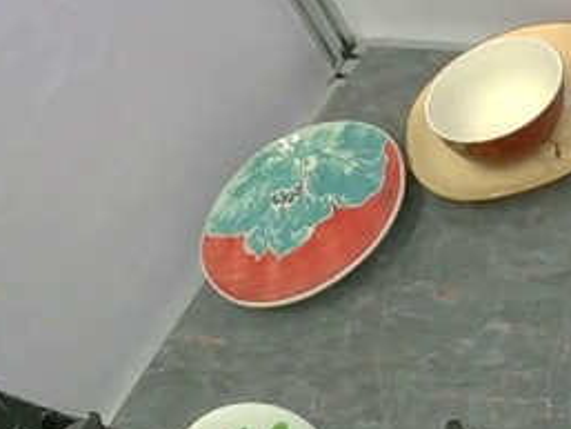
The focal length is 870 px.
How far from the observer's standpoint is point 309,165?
0.882m

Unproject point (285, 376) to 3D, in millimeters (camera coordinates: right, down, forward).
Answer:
(0, 140, 741)

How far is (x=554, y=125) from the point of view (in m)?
0.721

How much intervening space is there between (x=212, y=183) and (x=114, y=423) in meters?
0.284

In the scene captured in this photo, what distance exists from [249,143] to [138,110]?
15.4cm

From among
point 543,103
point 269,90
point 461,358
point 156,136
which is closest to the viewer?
point 461,358

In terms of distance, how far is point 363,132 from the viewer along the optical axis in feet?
2.806

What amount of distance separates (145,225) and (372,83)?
0.924 ft

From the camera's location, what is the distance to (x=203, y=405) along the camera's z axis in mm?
768

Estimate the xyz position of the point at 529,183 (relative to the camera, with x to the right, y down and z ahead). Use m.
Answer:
(0.200, -0.024, 0.719)

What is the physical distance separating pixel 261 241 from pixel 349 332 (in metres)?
0.157

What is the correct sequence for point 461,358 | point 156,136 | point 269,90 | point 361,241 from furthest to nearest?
point 269,90 > point 156,136 > point 361,241 > point 461,358

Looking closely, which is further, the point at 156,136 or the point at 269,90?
the point at 269,90

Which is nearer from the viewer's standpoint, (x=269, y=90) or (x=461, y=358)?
(x=461, y=358)

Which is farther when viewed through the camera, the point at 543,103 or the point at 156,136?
the point at 156,136

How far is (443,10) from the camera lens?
906 mm

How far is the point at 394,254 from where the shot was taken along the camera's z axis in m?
0.768

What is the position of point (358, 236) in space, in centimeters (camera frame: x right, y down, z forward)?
(6.6, 2.1, 78.0)

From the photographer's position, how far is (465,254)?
0.728m

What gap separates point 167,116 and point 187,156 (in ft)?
0.163

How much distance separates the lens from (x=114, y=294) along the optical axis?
2.901 ft

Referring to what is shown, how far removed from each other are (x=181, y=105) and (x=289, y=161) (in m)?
0.125

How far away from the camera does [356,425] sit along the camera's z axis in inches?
26.50
